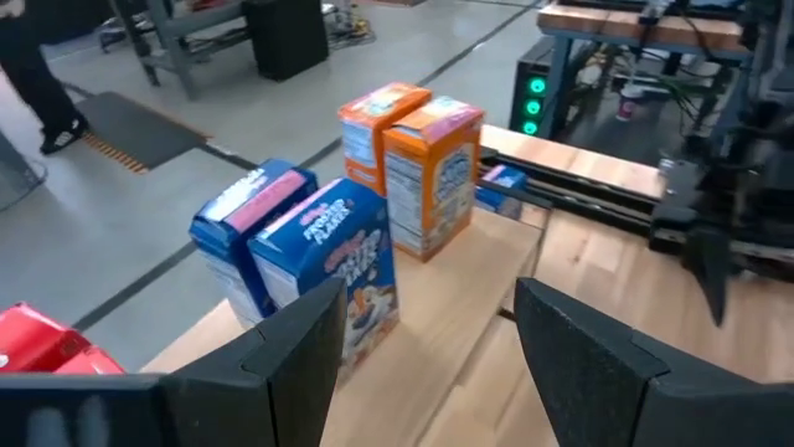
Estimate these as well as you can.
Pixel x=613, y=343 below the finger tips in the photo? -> yes
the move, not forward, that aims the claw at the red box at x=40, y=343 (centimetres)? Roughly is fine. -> left by 17 cm, down by 5 cm
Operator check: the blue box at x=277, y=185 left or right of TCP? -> left
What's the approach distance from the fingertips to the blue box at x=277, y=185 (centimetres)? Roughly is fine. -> 14 cm
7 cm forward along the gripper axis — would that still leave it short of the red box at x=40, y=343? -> no
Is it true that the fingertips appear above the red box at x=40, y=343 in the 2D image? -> yes
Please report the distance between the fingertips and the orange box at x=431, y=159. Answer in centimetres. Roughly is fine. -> 19 cm
